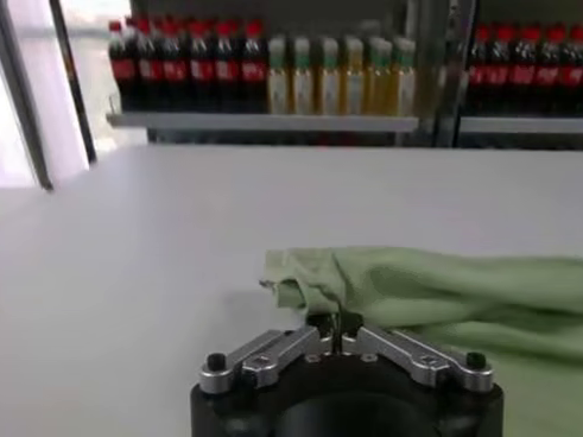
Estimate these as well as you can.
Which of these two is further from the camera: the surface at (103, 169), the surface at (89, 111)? The surface at (89, 111)
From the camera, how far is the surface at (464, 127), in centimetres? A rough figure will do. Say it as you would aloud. One hundred eleven centimetres
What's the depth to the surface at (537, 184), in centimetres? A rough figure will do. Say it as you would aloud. Fifty centimetres
